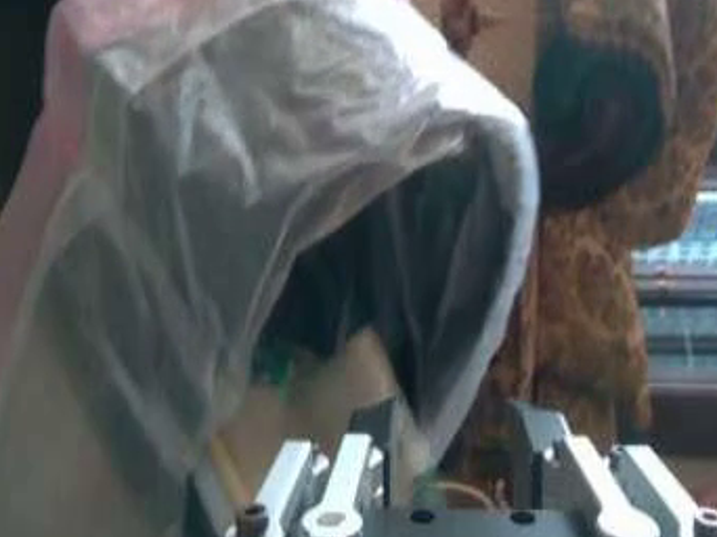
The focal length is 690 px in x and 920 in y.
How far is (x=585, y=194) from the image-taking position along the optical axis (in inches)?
43.52

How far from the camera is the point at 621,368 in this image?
164.1 cm

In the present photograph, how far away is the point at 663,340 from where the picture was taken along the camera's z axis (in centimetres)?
294.1

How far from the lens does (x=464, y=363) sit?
40.1 centimetres

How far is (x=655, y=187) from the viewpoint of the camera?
5.891 ft

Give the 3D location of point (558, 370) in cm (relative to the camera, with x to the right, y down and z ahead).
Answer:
(48.3, 18.3, 160.9)

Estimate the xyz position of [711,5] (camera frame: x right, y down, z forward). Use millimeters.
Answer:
(823, -458, 1488)

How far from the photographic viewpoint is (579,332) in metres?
1.613

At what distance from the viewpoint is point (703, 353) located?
9.564 ft

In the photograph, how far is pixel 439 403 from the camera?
40.3 cm

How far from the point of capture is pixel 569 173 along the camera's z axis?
1073 millimetres
